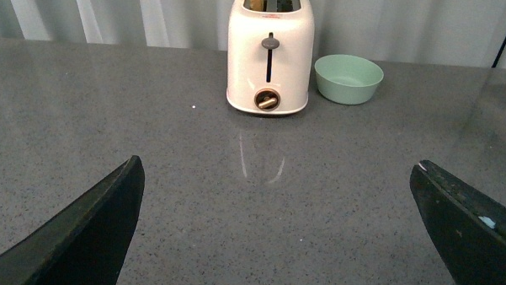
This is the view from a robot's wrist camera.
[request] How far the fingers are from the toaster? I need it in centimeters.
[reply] about 36 centimeters
